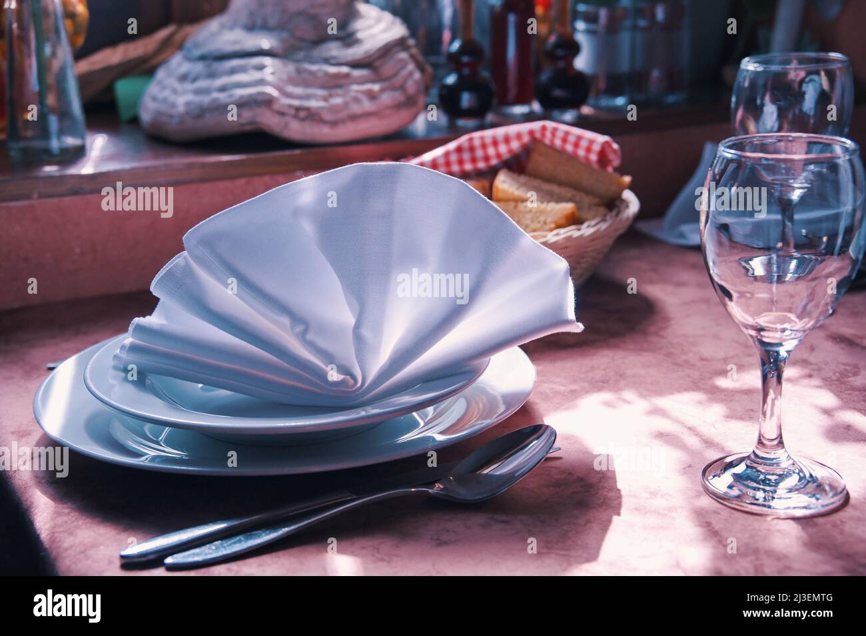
> Give the true size of the white dinner plate seen at 213,454 along its longest axis. (in cm) Just the number.
24.8
> How long is the stainless steel spoon from one end to the other, in cm? Just the number.
19.9
> Of the two, the white dinner plate seen at 213,454 and the wine glass seen at 793,94, which is closest to the camera?
white dinner plate
> How much length does the fan-folded white napkin have, in cm? Just the number.
22.5
